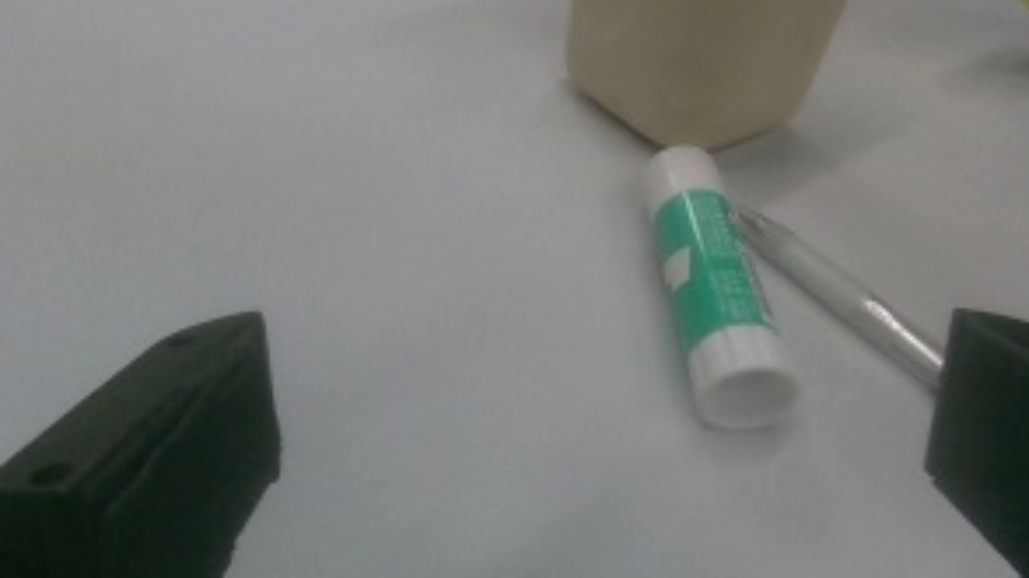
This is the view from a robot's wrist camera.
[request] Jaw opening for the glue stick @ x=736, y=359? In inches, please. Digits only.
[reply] 0.9
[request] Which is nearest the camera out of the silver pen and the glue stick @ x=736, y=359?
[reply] glue stick
